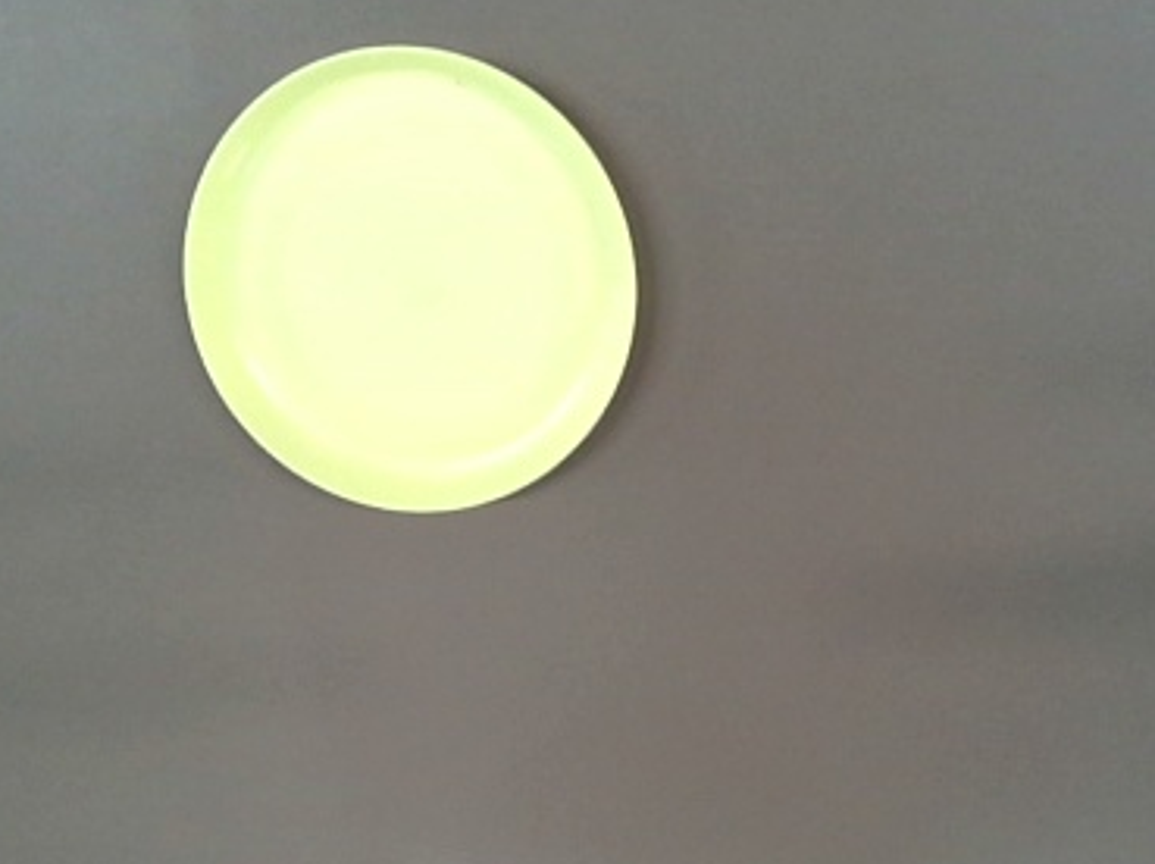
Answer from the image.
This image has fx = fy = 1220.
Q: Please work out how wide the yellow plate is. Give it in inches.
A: approximately 7.3 inches
